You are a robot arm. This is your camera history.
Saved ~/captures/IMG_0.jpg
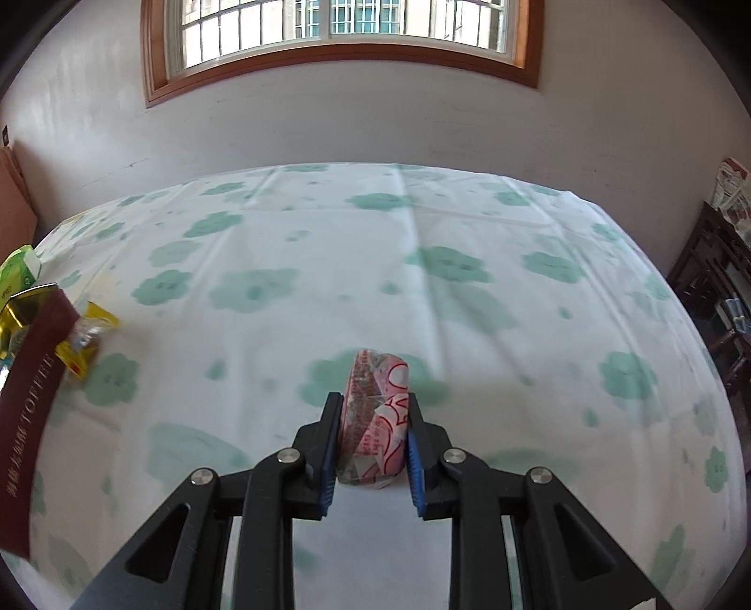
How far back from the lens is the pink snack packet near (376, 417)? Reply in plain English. Close to 9.3 cm.
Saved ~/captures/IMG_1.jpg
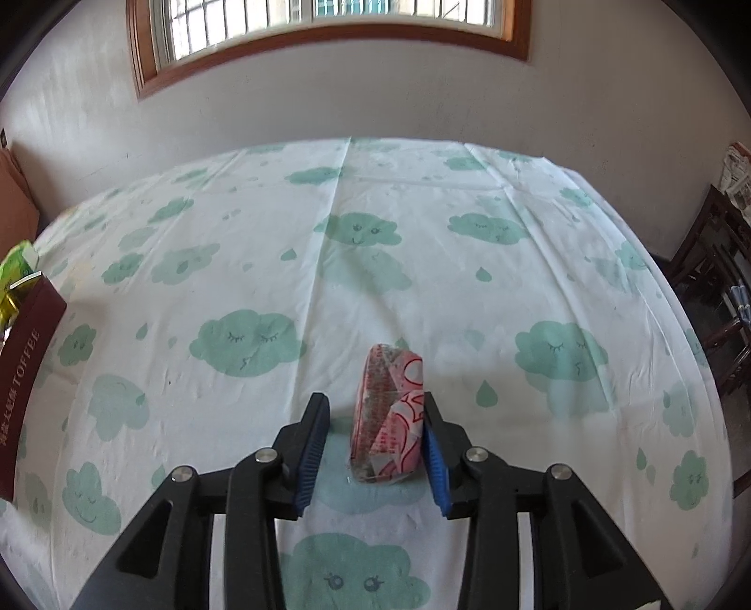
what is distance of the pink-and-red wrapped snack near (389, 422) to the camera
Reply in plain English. Around 9.4 cm.
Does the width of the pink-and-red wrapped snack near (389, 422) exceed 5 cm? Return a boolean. false
